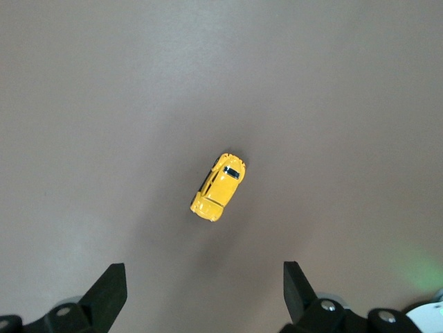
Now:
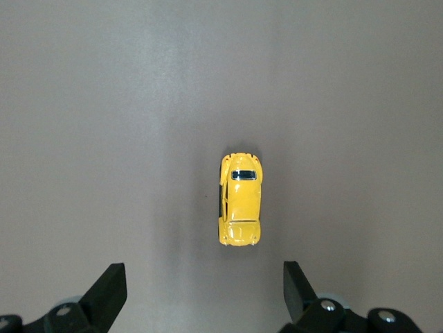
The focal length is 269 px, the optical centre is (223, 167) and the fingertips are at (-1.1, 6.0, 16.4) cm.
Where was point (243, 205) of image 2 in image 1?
[220, 192]
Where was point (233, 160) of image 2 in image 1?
[229, 159]
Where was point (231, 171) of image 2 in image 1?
[224, 165]
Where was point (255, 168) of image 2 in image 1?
[240, 171]
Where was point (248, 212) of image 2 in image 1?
[221, 198]
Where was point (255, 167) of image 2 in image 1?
[240, 171]
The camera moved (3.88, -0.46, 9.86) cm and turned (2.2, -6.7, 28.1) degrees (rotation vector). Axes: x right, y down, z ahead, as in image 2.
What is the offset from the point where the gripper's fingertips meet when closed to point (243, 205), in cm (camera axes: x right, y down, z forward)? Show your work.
Match in image 1: (220, 192)
Lens distortion: small
Without the rotation = (220, 192) rotated by (-2.2, 6.7, -28.1) degrees = (265, 193)
Disparity in x = 265 - 243 = 22 px
Pixels from centre = 265 - 223 = 42 px
Depth = (focal length * move right - pixels from centre * move ahead) / disparity = (269 * 3.88 - 42 * 9.86) / 22 = (1043.72 - 414.12) / 22 = 629.6 / 22 = 28.6 cm
Right of the camera = (x - centre x) * depth / focal length = (243 - 223) * 28.6 / 269 = 2.1 cm
Down from the camera = (y - centre y) * depth / focal length = (205 - 167) * 28.6 / 269 = 4.0 cm
From the fingertips = (right, down, depth) - fingertips = (2.1, 4.0, 28.6) - (-1.1, 6.0, 16.4) = (3.2, -2.0, 12.2) cm
If I closed now, would that point be between the fingertips? no
